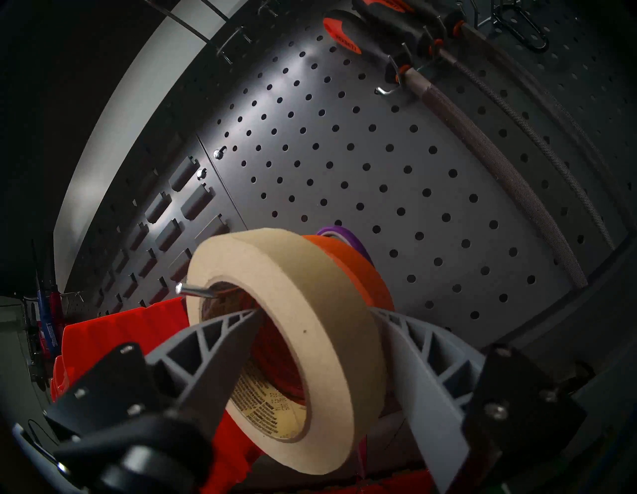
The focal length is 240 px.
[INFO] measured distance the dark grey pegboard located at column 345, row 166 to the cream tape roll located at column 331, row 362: 18.8 cm
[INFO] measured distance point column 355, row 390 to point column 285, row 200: 20.6 cm
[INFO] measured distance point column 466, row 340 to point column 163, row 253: 38.0 cm
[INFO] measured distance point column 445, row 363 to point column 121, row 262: 49.0 cm
